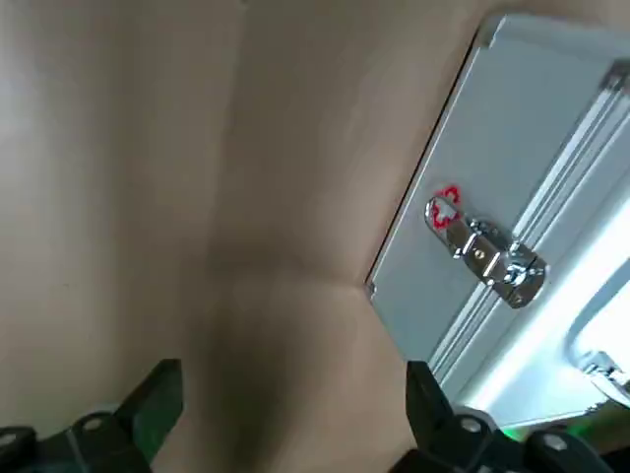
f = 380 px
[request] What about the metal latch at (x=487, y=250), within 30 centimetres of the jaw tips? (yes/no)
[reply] Yes.
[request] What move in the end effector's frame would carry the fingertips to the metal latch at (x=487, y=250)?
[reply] Right: 10.8 centimetres, up: 3.7 centimetres, forward: 7.5 centimetres.
